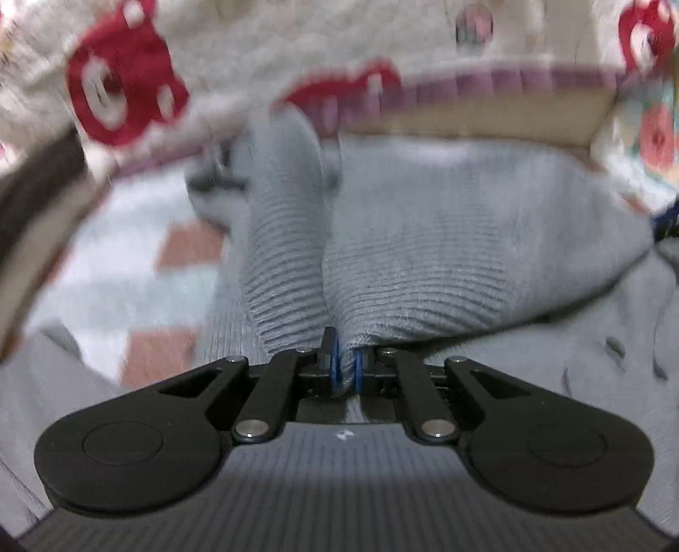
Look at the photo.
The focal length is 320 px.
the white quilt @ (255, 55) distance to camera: 13.5 in.
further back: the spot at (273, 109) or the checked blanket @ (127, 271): The spot at (273, 109).
